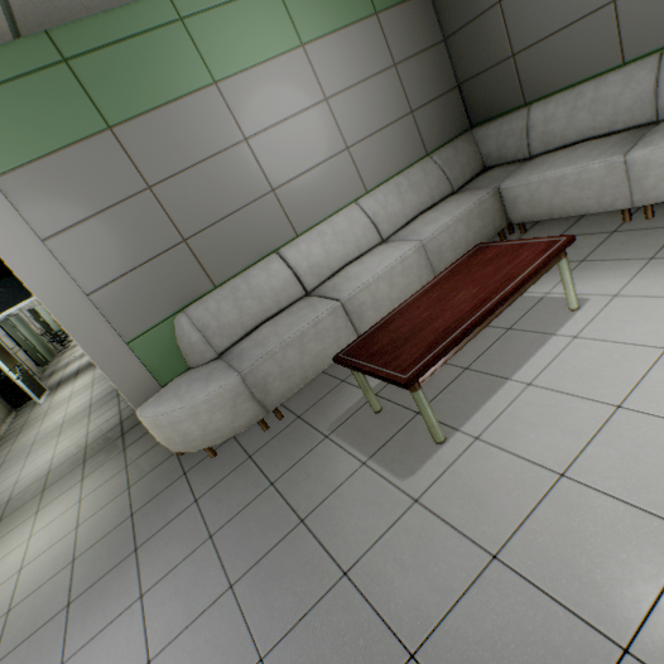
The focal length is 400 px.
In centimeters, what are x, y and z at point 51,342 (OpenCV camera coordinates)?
(-1248, 52, 1829)

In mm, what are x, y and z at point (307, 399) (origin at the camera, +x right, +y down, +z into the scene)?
(-216, 604, 3558)

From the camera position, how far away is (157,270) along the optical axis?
3.66 meters

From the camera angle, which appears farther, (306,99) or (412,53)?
(412,53)

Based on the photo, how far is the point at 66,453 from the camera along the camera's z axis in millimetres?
5453

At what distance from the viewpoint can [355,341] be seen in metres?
2.81

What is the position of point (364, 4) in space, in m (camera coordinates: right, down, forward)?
(0.34, -3.36, 4.33)

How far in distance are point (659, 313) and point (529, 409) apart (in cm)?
103

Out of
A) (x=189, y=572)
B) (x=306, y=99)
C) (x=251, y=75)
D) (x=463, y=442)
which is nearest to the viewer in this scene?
(x=463, y=442)

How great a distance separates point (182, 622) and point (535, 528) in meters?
1.87

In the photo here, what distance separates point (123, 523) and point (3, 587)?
114 cm

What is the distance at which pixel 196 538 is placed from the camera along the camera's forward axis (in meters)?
2.65

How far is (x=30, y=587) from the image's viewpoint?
3.09 m

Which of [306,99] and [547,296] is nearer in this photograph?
[547,296]

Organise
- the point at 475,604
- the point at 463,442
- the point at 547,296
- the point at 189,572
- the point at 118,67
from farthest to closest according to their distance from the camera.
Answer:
the point at 118,67 → the point at 547,296 → the point at 189,572 → the point at 463,442 → the point at 475,604

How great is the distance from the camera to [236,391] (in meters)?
3.21

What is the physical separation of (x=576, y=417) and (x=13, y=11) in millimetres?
4224

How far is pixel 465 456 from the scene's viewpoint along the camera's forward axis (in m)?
2.16

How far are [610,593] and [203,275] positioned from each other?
362cm

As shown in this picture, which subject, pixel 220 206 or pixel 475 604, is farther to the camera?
pixel 220 206

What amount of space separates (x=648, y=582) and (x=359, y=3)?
522 cm

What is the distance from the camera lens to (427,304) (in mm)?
2757

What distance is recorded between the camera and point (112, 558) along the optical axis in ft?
9.52
